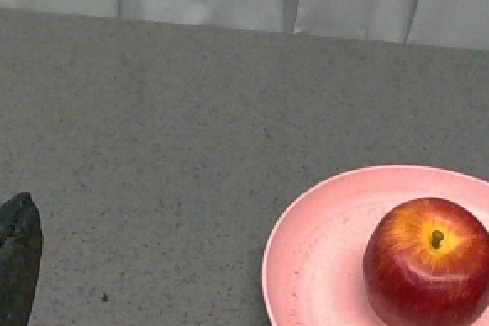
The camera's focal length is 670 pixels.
Q: What's the grasp width for the apple in m? Number only.
A: 0.075
Q: How far away does the apple sit from the point where this was shot in m? Number only.
A: 0.378
